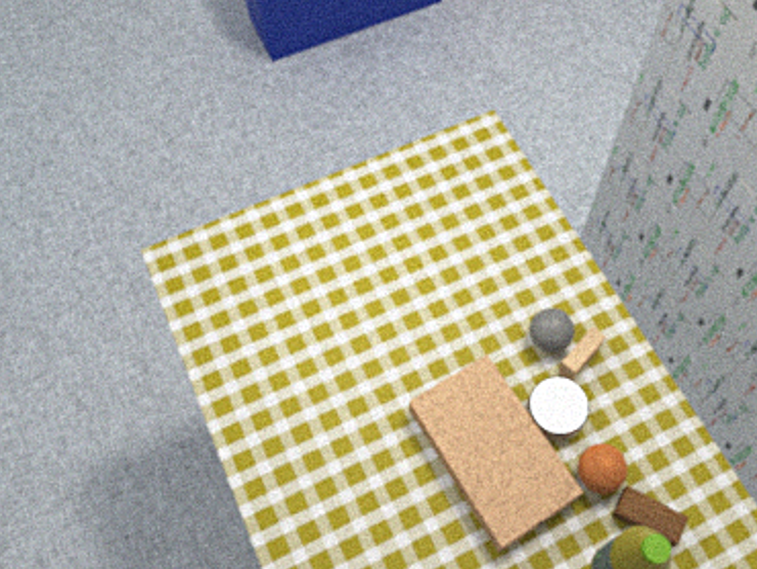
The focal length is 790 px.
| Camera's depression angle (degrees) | 64 |
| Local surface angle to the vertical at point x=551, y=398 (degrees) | 90 |
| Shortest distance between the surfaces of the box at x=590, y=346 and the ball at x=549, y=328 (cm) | 1.0 |
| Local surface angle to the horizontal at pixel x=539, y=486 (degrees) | 0 |
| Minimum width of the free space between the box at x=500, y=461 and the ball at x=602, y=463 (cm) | 1.2 |
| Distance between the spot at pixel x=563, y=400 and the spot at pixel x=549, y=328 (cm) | 10.3 |
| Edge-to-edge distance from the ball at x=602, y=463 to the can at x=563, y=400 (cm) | 2.7 |
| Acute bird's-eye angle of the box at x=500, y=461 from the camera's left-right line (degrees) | 60 |
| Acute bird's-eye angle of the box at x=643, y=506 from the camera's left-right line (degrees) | 30 |
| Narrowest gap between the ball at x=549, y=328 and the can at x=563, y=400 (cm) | 3.9 |
